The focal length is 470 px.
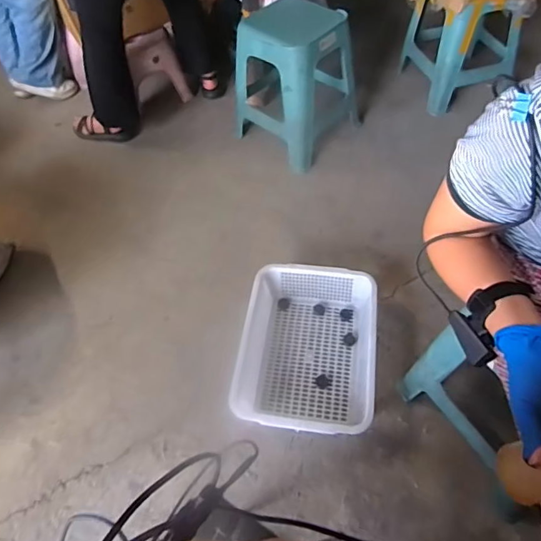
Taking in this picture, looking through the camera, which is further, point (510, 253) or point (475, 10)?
point (475, 10)

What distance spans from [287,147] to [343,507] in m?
1.086

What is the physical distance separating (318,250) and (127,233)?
63.7 centimetres

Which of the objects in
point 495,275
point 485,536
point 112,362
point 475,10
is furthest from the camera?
point 475,10

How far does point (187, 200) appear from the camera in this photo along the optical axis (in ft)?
5.317

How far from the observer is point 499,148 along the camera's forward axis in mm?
463

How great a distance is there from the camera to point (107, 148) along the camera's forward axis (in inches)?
71.90

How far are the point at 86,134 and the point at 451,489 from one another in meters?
1.693

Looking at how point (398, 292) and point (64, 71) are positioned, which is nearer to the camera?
point (398, 292)

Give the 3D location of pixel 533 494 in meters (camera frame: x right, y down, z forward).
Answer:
(0.262, 0.219, 0.475)

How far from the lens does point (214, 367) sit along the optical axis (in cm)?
128.2

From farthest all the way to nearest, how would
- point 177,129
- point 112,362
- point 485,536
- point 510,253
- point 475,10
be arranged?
point 177,129 → point 475,10 → point 112,362 → point 485,536 → point 510,253

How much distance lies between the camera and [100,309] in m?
1.443

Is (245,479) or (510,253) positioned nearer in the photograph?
(510,253)

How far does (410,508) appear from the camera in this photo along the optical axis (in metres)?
1.109

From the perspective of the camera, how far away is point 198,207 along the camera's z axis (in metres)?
1.587

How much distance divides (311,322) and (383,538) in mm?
533

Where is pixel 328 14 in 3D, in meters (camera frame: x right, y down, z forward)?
(0.192, -0.839, 1.438)

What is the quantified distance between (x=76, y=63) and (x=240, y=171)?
3.210 feet

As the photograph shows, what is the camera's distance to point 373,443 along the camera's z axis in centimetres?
118.3

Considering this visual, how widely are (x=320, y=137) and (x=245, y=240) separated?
0.550 m

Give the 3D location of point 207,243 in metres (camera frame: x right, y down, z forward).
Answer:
(-0.196, -0.095, 1.485)

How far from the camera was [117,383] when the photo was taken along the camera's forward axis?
131.2 cm
